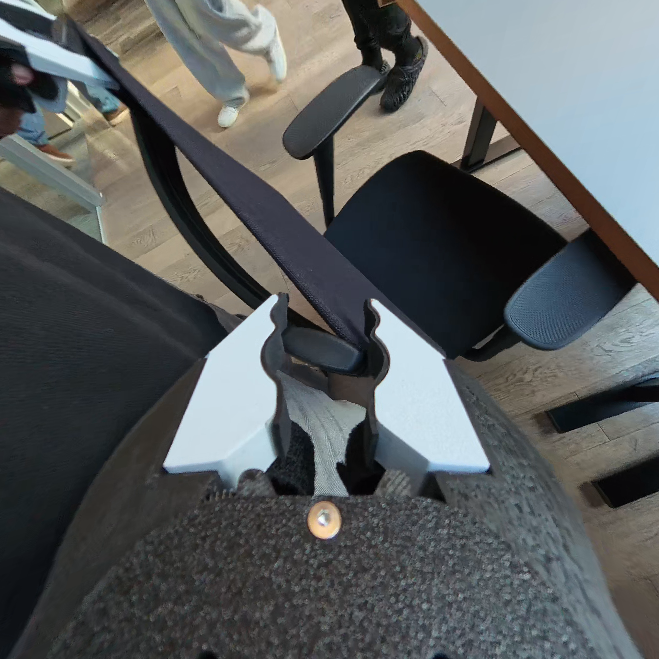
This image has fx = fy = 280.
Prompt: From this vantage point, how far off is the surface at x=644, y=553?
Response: Roughly 78.0 cm

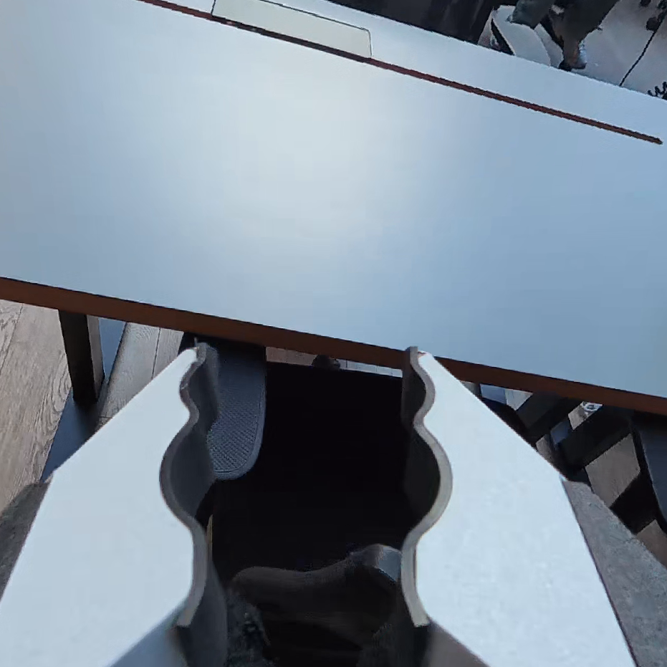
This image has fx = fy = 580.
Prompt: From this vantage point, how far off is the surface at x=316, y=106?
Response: Roughly 86.7 cm

